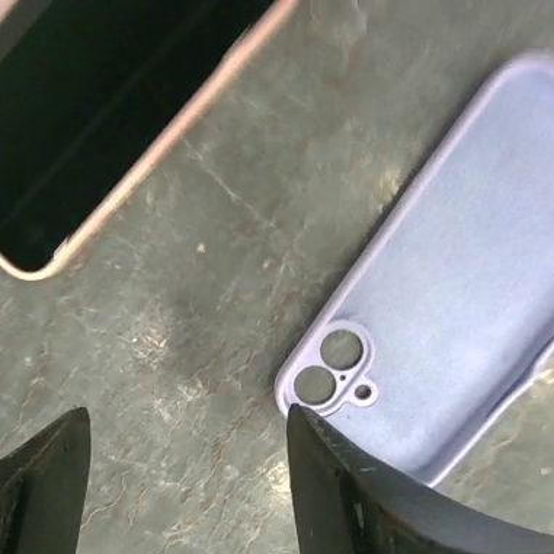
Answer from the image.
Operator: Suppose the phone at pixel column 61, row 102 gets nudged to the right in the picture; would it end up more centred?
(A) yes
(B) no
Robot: A
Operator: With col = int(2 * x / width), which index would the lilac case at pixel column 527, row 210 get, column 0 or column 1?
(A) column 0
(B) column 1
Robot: B
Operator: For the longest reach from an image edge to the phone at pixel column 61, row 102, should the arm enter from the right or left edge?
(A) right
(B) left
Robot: A
